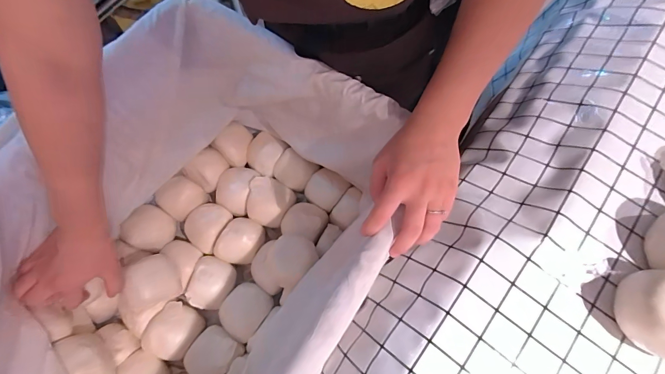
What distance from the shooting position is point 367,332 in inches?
16.26

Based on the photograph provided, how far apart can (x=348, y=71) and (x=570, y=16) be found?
19.43 inches

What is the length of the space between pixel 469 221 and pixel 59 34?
473 mm

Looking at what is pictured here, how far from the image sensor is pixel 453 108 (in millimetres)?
344

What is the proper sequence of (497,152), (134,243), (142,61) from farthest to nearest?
1. (134,243)
2. (497,152)
3. (142,61)

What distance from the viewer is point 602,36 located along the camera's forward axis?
0.56 metres

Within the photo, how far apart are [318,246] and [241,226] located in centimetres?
14.2

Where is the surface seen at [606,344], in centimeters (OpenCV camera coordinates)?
(29.8, 17.1, 36.7)

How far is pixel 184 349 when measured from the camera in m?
0.55

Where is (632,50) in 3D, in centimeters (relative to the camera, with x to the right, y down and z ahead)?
(46.7, -21.2, 52.7)

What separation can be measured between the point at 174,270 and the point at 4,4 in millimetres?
396

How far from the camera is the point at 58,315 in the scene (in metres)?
0.48

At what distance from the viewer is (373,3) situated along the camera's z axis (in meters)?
0.28

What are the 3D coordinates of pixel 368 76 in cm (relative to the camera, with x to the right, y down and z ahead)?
(4.5, -14.0, 42.7)

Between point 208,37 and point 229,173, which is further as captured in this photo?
point 229,173

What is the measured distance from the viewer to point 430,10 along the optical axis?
35.5 centimetres

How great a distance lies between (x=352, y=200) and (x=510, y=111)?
0.30 meters

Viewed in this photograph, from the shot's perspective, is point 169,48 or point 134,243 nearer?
point 169,48

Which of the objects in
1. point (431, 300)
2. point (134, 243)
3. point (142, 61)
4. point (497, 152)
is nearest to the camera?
point (431, 300)

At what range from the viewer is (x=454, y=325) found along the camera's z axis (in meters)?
0.37

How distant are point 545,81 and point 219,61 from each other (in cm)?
52.2

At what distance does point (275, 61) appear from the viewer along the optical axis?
459 millimetres

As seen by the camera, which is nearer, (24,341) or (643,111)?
(24,341)
